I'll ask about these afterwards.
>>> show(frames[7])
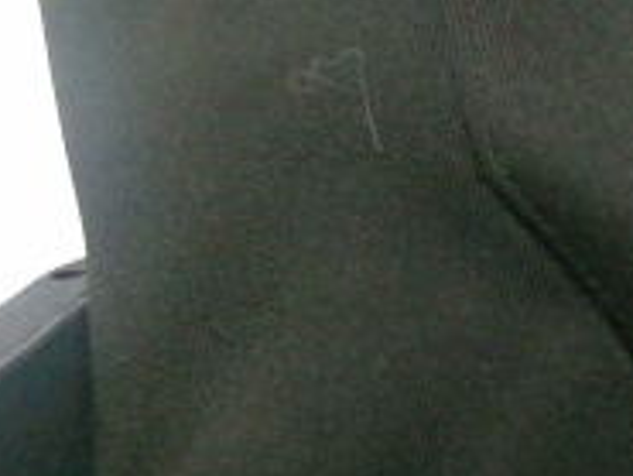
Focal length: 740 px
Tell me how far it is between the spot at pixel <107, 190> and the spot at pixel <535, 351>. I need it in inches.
1.6
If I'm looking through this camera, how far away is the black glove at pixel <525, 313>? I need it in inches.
2.3
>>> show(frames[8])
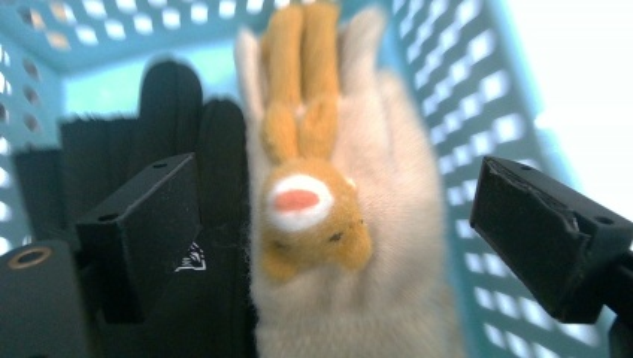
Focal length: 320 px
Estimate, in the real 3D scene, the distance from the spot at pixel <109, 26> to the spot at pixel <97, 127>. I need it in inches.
2.5
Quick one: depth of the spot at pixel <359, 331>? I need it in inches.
4.3
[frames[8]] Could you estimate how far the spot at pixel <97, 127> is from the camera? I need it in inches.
5.4
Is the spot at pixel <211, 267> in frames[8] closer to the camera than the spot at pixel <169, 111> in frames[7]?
no
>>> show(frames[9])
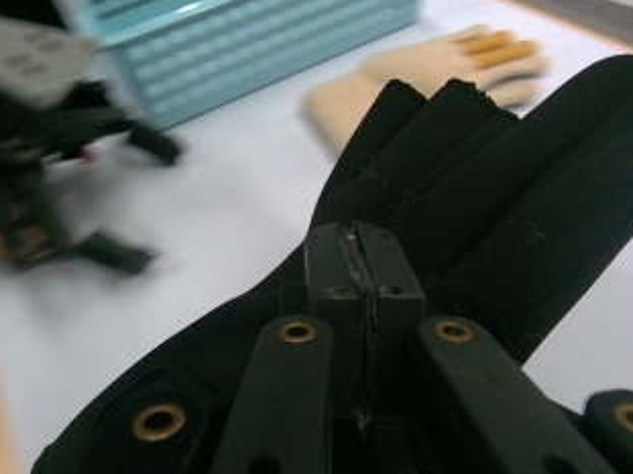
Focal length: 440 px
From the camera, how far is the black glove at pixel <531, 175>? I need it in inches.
4.7
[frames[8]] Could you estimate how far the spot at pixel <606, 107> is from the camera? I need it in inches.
7.1
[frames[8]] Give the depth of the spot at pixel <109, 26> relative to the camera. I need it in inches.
6.4
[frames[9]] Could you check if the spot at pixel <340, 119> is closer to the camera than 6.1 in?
no
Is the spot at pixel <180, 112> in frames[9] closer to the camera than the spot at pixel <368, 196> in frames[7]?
no
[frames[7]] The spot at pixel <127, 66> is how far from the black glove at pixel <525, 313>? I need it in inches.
1.6
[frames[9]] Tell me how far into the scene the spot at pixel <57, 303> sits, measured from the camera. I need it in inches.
10.4
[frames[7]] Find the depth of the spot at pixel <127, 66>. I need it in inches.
2.8
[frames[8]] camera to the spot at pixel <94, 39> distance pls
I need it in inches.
6.6
